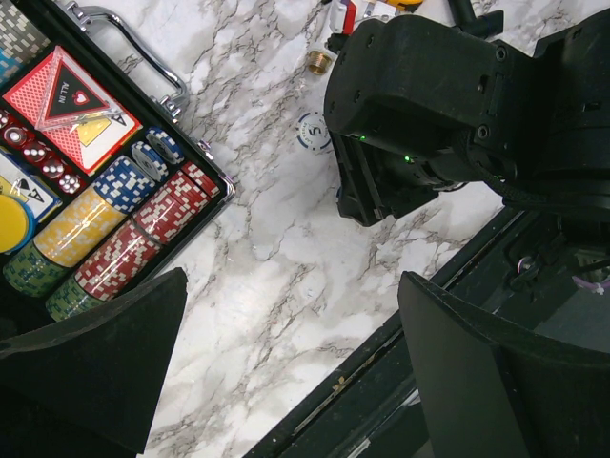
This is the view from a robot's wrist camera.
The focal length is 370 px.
Q: Tell me how far the end effector's fingertips are from the metal handle @ (86, 16). Measure in cm. Reply in plain English.
A: About 32.4 cm from the metal handle @ (86, 16).
Q: Quick one: is the yellow disc @ (13, 217) leftward of the tool tip? True or false?
A: true
Q: Is the yellow disc @ (13, 217) still farther away than 18 cm along the line the tool tip is pointing? True or false?
A: false
